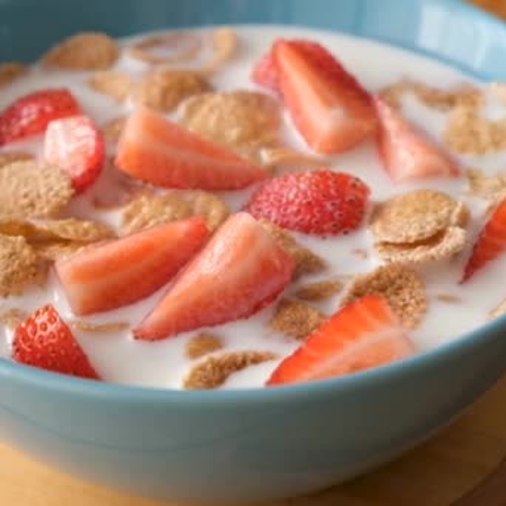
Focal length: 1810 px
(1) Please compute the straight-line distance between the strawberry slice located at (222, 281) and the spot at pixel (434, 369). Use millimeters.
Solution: about 47 millimeters
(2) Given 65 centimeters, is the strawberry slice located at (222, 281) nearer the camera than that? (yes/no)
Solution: yes
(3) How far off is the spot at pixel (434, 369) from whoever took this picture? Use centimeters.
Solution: about 29 centimeters
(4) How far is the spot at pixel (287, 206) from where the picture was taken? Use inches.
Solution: about 13 inches
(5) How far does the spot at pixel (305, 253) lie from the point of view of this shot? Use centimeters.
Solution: about 33 centimeters
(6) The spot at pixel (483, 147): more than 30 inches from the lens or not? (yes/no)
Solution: no
